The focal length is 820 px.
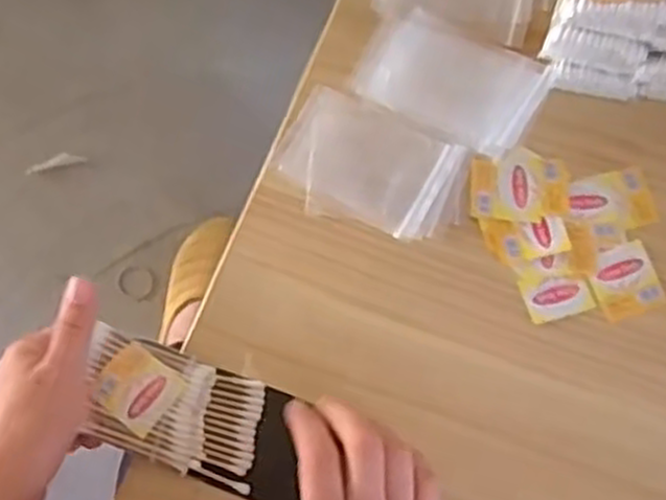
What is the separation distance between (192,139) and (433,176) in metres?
0.65

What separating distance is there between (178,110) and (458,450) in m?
0.77

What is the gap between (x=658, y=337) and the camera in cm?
46.9

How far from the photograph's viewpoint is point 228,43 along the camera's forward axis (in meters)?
1.12

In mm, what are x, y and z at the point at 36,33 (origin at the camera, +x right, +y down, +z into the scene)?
(-385, -277, 1110)

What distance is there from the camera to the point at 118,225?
104.3cm

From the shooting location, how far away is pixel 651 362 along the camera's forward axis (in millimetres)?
463

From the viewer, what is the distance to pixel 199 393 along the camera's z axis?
45.1 cm

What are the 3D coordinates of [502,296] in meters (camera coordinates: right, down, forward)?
(0.099, 0.028, 0.477)

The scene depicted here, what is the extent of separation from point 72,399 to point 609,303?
12.01 inches

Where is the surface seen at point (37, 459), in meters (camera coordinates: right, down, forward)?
(-0.145, 0.104, 0.402)

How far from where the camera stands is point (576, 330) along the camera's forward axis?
1.548 feet

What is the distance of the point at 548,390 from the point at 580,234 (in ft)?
0.32

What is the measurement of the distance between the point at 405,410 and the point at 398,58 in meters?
0.22

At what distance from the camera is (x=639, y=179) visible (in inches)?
19.78

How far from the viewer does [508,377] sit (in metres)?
0.46

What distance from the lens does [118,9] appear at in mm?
1126
